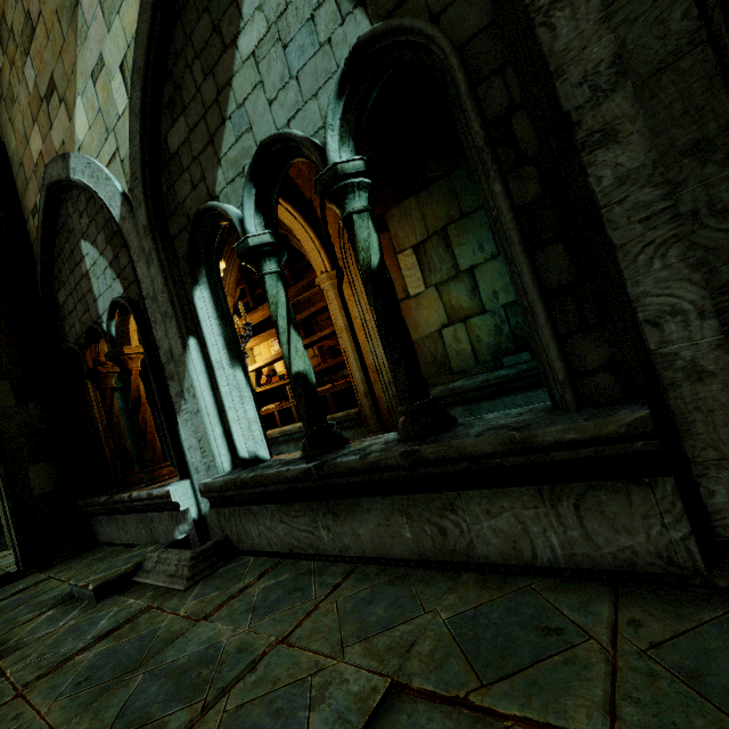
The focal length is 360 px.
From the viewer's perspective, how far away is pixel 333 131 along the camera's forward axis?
2387 millimetres

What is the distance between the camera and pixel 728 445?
1.46 meters

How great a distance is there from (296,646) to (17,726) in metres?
1.62

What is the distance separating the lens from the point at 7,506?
5.54 meters

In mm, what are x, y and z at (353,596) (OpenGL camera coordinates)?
(-66, -1420, -2232)

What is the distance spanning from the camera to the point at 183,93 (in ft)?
11.1

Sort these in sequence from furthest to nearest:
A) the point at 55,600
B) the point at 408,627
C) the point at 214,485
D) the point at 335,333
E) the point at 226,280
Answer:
the point at 226,280 > the point at 335,333 > the point at 55,600 > the point at 214,485 > the point at 408,627

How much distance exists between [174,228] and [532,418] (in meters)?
3.80

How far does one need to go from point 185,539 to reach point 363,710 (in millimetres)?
3267

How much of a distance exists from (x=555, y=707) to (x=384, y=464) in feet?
3.96

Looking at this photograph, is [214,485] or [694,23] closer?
[694,23]

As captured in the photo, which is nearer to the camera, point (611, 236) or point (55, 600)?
point (611, 236)

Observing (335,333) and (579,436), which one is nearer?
(579,436)

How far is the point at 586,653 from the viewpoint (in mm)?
1358

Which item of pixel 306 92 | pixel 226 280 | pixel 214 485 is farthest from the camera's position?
pixel 226 280

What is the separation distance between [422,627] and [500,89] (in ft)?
8.95

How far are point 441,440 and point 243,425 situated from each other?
215cm

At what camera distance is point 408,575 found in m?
2.27

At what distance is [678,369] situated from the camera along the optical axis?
1.52 metres

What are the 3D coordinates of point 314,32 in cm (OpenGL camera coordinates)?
(-34, 226, -248)

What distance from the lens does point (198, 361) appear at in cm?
376

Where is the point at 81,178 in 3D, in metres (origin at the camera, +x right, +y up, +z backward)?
(-3.59, 2.36, -4.62)

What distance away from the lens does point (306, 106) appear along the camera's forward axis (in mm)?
2592
